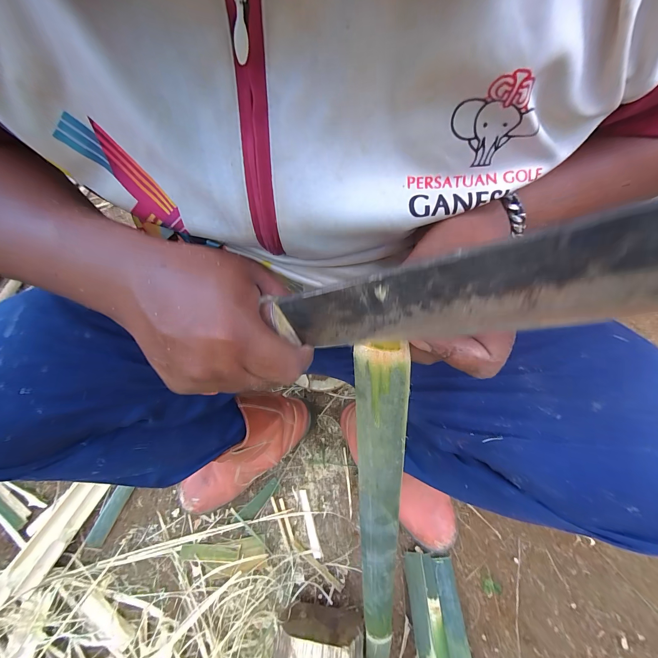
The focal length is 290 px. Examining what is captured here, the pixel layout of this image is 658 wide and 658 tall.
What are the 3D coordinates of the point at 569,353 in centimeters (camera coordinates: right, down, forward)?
(19.4, 2.0, 23.8)

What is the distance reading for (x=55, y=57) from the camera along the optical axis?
131 mm

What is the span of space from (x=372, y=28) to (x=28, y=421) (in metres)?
0.372

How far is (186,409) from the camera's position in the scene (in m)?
0.338

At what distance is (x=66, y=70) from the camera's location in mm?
133

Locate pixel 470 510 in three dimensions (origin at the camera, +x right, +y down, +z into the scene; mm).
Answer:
(275, 353, 574)

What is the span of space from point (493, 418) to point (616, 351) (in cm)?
10.5

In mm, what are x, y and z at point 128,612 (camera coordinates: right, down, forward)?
(-379, 535, 556)

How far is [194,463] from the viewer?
1.300 feet

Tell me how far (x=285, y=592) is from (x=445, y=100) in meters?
0.721

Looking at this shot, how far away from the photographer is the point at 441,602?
507 millimetres

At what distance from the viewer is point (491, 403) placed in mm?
256

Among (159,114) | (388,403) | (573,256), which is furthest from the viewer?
(388,403)

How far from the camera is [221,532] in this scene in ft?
1.878

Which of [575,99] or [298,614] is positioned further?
[298,614]

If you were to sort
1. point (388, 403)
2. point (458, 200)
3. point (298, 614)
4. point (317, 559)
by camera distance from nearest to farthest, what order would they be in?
point (458, 200) < point (388, 403) < point (298, 614) < point (317, 559)

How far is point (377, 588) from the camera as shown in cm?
33.2

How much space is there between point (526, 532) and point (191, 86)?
79.1 cm

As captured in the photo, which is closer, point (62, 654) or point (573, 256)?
point (573, 256)

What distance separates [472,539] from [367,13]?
72.6cm

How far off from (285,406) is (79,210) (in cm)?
41.6

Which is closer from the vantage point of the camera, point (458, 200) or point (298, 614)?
point (458, 200)

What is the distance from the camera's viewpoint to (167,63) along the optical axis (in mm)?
125
